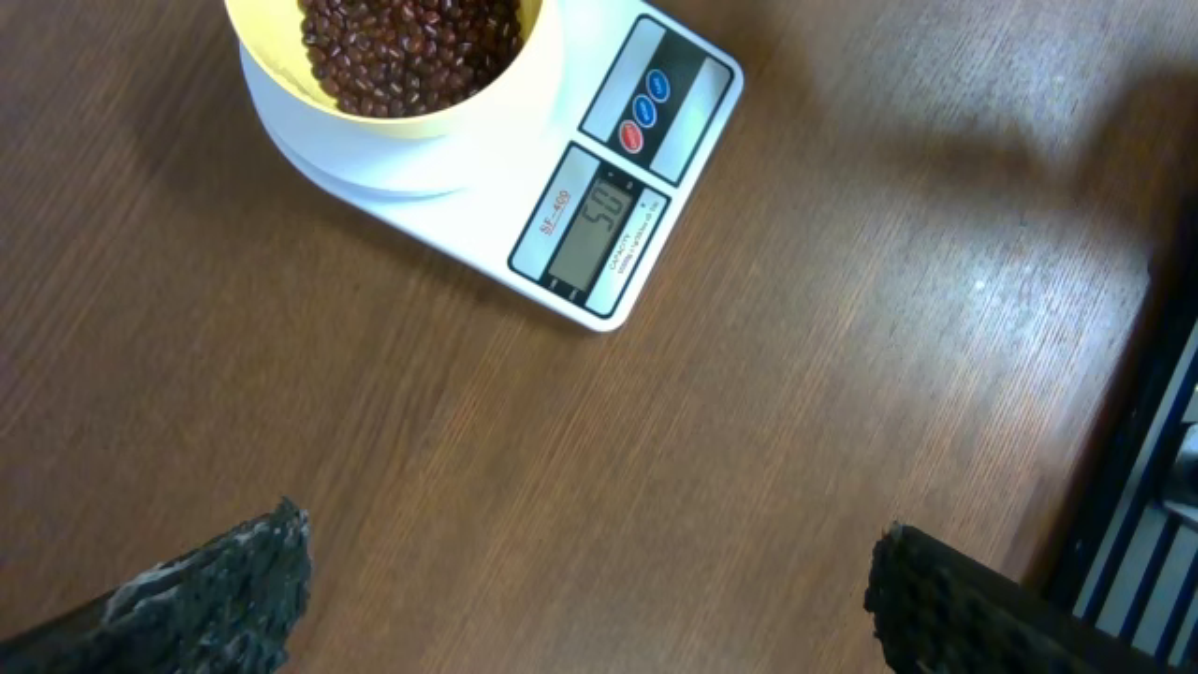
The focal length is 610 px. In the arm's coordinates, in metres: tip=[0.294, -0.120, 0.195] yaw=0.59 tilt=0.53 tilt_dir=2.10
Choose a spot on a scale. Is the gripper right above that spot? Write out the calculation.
Scale: at (547, 199)
Spot straight below the gripper: (583, 438)
Error right in the picture ≈ -0.019 m
Error up in the picture ≈ 0.114 m
Picture right, in the arm's axes = (cos(yaw), sin(yaw)) = (cos(0.59), sin(0.59)) = (0.831, 0.556)
Picture up, in the arm's axes = (-sin(yaw), cos(yaw)) = (-0.556, 0.831)
Move = error right × picture right + error up × picture up = -0.019 × (0.831, 0.556) + 0.114 × (-0.556, 0.831) = (-0.079, 0.084) m
New position = tip + move = (0.294, -0.120) + (-0.079, 0.084) = (0.215, -0.036) m
Distance to move = √((-0.079)² + 0.084²) = 0.115 m
Lined up (within 0.02 m)? 0.115 ≥ 0.02, so no
